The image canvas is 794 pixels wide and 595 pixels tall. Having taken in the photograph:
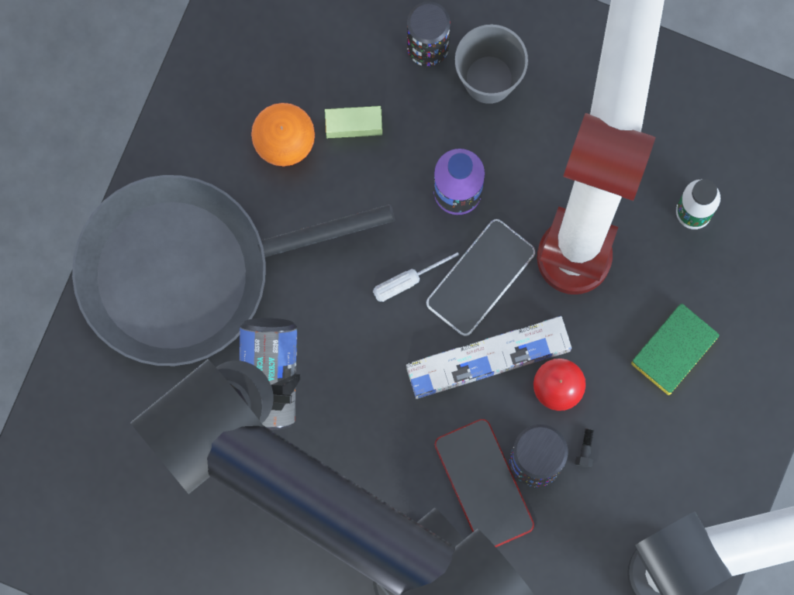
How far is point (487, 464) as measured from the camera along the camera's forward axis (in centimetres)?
373.6

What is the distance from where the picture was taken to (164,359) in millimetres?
3730

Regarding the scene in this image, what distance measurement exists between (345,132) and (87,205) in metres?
1.024

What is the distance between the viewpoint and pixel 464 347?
3.727 m

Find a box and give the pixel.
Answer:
(488, 357)

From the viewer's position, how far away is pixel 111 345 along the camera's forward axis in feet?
12.210

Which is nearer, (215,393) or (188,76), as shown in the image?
(215,393)

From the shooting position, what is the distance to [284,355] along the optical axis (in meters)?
3.492

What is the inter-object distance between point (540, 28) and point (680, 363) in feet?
1.525

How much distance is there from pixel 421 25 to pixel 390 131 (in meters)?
0.175

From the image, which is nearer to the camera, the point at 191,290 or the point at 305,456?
the point at 305,456

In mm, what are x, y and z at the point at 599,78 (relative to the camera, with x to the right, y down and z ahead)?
(210, -227, 3130)

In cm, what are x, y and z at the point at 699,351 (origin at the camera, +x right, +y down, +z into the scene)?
(37.4, 6.7, 373.8)

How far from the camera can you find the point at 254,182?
379.6 centimetres

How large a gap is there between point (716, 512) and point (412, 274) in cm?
47.9

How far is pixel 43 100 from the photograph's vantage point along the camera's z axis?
473.4cm

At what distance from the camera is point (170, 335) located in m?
3.764

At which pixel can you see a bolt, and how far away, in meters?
[585, 450], 3.731 meters
